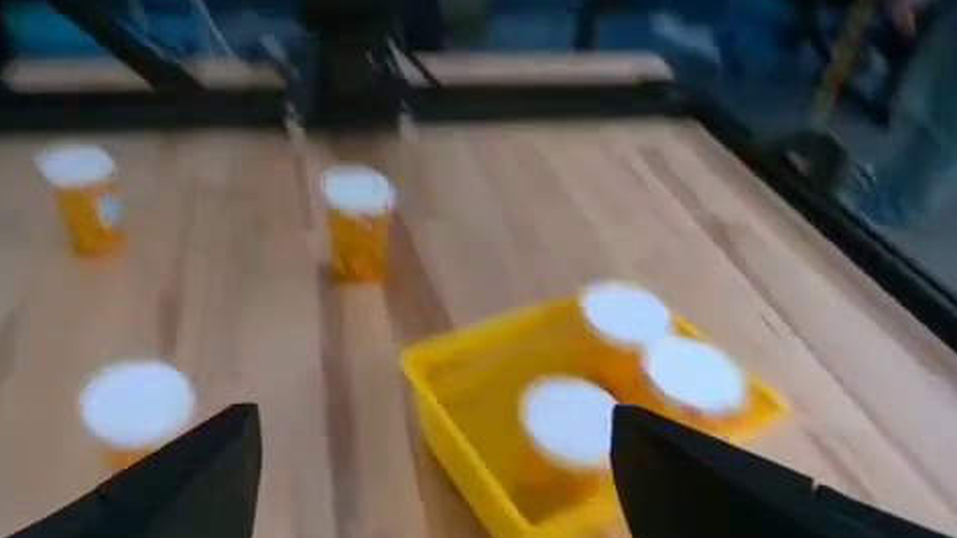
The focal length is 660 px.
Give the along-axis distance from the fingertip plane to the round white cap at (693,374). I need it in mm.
175 millimetres
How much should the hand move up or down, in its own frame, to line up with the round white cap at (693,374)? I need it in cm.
Down: 7.4 centimetres
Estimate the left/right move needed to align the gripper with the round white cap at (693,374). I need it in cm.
Right: 13.0 centimetres
